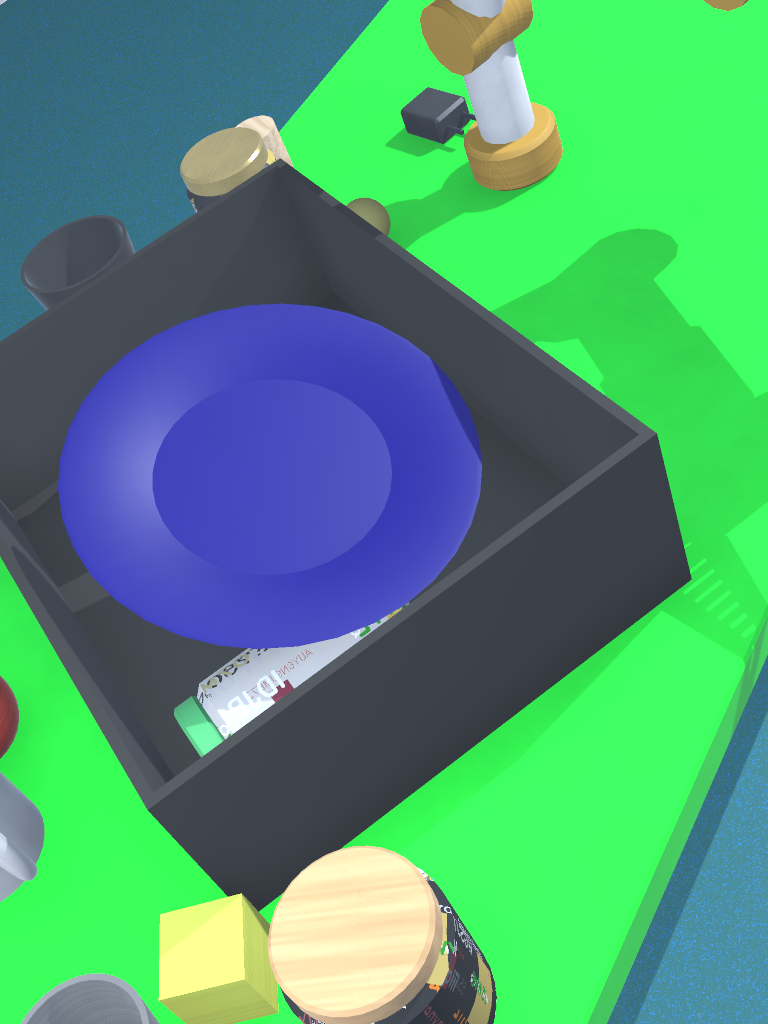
Prompt: Distance from camera: which is greater, the jar at (376, 946) or the plate at (270, 476)?
Response: plate

Prompt: From where this photo was taken, how far away is the block at (216, 963)? In meters, please. Number only.
Response: 0.621

Prompt: depth from camera for the spot at pixel (3, 909)
In meters, please. Number only.
Response: 0.732

Prompt: What depth would a depth sensor at the camera report for the spot at pixel (266, 855)? In meters, please. Number only.
Response: 0.659

Prompt: Estimate depth: the plug at (436, 115). In meters, please. Number only.
Response: 1.068

Prompt: Would you say the spot at pixel (483, 20) sits under 1.4 meters away from the camera? Reply YES or NO.
Response: YES

Prompt: If I drew a straight line from the block at (216, 963) to the plug at (436, 115), how long would it be? In meters, please. Number only.
Response: 0.707

Prompt: Along the viewing direction, how far away is the spot at pixel (705, 881)? In meters, please. Number only.
Response: 1.332

